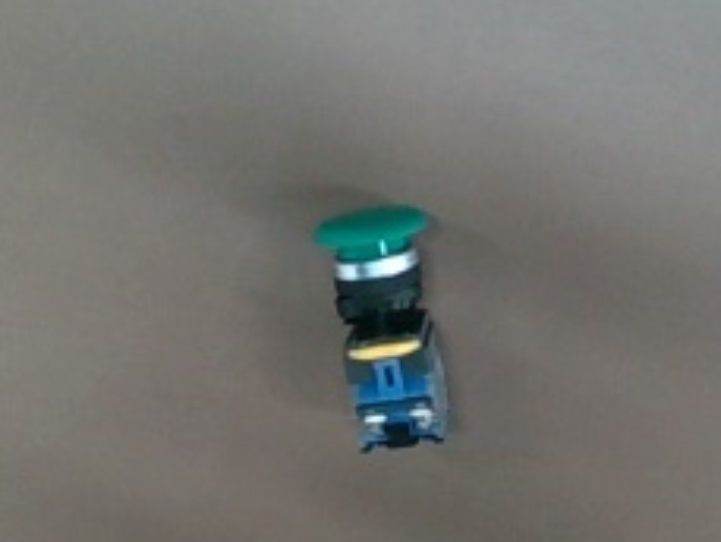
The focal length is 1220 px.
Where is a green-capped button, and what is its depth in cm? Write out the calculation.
Pixel: (373, 234)
Endpoints: (320, 244), (428, 222)
Apparent size = √((428 − 320)² + (244 − 222)²) = 110 px
True size ≈ 3.7 cm
Depth = focal length × true size ÷ apparent size = 1220 × 3.7 ÷ 110 = 41.0 cm
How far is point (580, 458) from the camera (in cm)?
44.8
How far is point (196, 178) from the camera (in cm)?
43.0
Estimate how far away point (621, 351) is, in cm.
43.4
